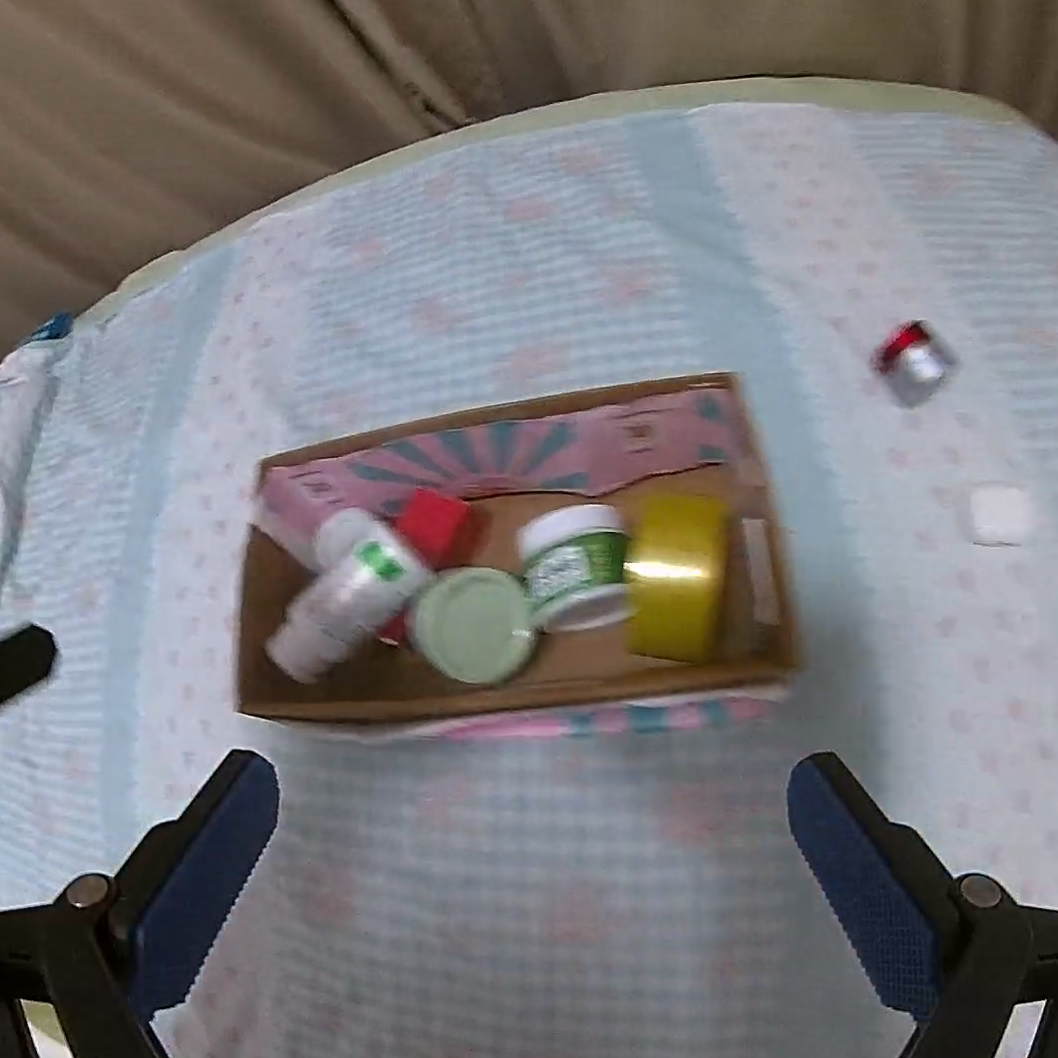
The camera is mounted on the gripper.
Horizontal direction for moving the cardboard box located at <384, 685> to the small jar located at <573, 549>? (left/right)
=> right
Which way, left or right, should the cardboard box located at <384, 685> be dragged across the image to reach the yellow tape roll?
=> right
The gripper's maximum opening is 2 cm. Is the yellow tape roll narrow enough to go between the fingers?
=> no
